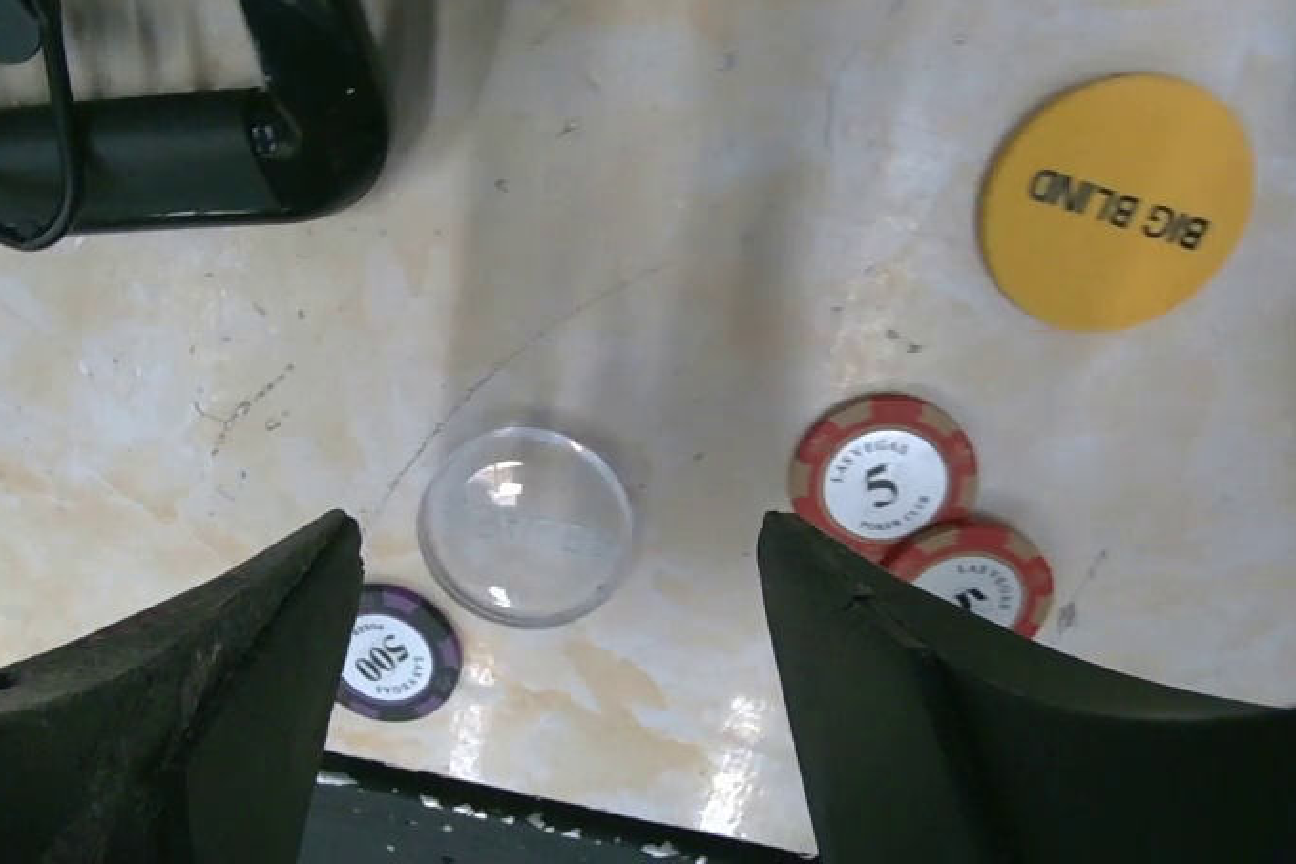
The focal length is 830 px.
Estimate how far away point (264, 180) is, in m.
0.155
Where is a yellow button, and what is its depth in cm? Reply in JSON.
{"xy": [1117, 201], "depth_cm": 15.5}
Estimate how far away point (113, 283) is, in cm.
18.5
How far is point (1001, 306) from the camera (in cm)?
16.7
